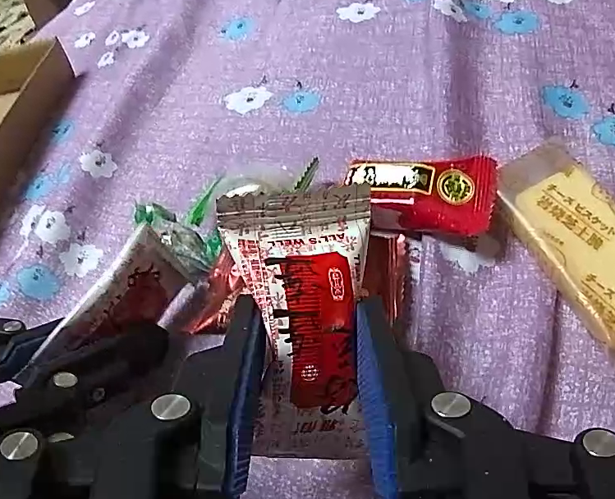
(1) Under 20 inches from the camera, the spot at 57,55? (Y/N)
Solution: Y
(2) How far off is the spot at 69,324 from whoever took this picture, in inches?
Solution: 6.2 inches
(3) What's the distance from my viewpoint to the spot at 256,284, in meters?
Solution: 0.115 meters
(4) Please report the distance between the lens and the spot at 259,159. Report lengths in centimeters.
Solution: 23.6 centimeters
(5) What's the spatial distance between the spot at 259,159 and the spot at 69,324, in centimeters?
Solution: 12.0 centimeters
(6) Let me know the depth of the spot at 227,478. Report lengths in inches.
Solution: 2.8 inches
